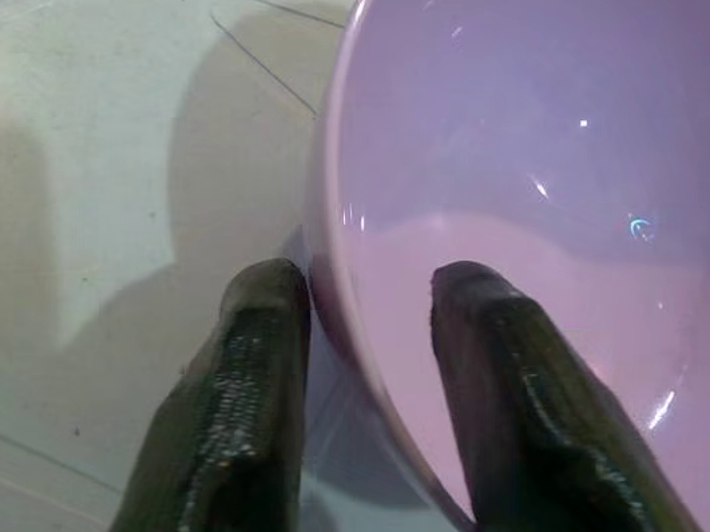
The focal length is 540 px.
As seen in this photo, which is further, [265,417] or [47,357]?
[47,357]

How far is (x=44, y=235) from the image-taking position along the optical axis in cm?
10.2

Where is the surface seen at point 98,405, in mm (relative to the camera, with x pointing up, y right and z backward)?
(-25, -46, -97)

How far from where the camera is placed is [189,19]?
5.40 inches

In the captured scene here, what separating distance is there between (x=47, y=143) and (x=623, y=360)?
16.2 centimetres

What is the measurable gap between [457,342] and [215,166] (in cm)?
7.6

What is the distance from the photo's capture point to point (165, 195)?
118 mm

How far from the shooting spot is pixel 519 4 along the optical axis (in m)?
0.136

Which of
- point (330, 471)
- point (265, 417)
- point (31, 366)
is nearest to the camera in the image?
point (265, 417)

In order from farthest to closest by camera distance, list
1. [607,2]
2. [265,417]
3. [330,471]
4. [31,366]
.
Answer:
[607,2] > [330,471] > [31,366] > [265,417]

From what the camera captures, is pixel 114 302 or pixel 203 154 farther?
pixel 203 154

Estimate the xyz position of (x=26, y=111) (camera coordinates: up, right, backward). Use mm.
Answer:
(31, -65, -107)

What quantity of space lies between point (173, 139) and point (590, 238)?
123 millimetres

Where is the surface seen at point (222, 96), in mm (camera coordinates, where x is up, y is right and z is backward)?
(42, -33, -135)

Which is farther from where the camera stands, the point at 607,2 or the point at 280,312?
the point at 607,2

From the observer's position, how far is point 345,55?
0.289 ft

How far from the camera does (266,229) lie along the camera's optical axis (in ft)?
0.423

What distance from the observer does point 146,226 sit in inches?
4.45

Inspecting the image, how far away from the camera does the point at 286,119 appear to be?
142mm

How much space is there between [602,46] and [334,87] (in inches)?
4.01

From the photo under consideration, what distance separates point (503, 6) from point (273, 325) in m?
0.106

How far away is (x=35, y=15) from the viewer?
114 millimetres
